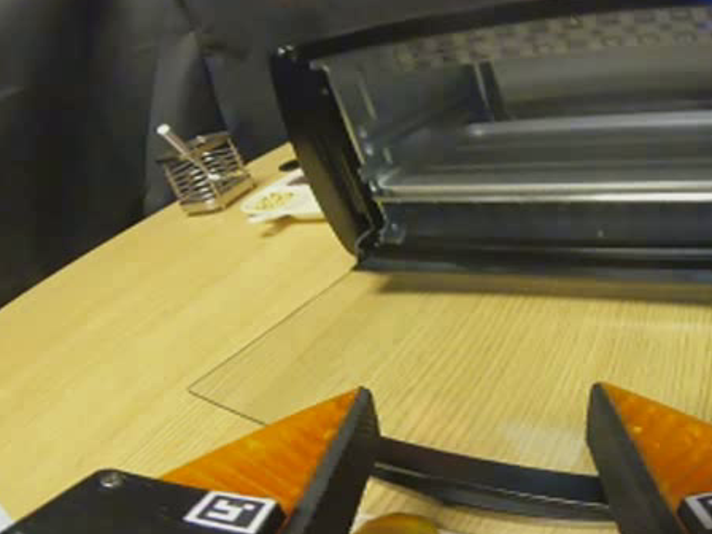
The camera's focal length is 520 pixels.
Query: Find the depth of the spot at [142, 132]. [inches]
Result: 42.9
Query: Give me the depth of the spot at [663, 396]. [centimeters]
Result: 20.7
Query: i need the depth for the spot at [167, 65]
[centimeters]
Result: 108.2
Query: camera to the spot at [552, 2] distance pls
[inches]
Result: 7.4
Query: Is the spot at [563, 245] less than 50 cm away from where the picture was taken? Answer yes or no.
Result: Yes.
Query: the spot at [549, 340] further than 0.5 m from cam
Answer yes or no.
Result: No.
